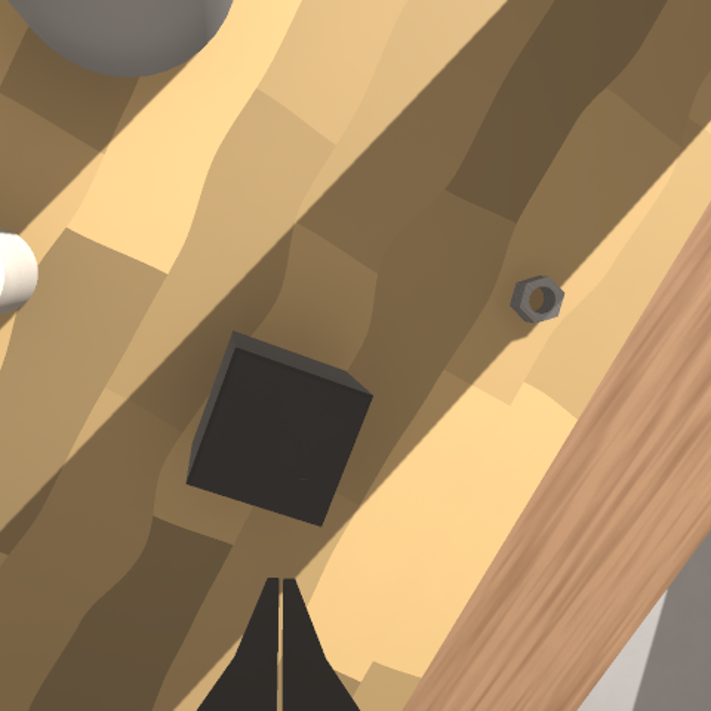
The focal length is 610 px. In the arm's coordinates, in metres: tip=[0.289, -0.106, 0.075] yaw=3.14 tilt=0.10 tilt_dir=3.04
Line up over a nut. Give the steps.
Nut: at (548, 304)
Spot straight below the gripper: (256, 462)
Error right in the image ≈ 0.116 m
Error up in the image ≈ 0.047 m
Image right, in the arm's axes = (cos(yaw), sin(yaw)) = (cos(3.14), sin(3.14)) = (-1.000, 0.002)
Image up, in the arm's axes = (-sin(yaw), cos(yaw)) = (-0.002, -1.000)
Move = error right × image right + error up × image up = 0.116 × (-1.000, 0.002) + 0.047 × (-0.002, -1.000) = (-0.116, -0.047) m
Goal = tip + move = (0.289, -0.106) + (-0.116, -0.047) = (0.173, -0.153) m
Distance to move = √((-0.116)² + (-0.047)²) = 0.125 m
Lined up already (within 0.02 m)? 0.125 ≥ 0.02, so no
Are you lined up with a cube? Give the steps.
Cube: at (277, 430)
Spot straight below the gripper: (256, 462)
Error right in the image ≈ 0.006 m
Error up in the image ≈ 0.010 m
Image right, in the arm's axes = (cos(yaw), sin(yaw)) = (cos(3.14), sin(3.14)) = (-1.000, 0.002)
Image up, in the arm's axes = (-sin(yaw), cos(yaw)) = (-0.002, -1.000)
Move = error right × image right + error up × image up = 0.006 × (-1.000, 0.002) + 0.010 × (-0.002, -1.000) = (-0.006, -0.010) m
Goal = tip + move = (0.289, -0.106) + (-0.006, -0.010) = (0.283, -0.116) m
Distance to move = √((-0.006)² + (-0.010)²) = 0.012 m
Lined up (within 0.02 m)? 0.012 < 0.02, so yes
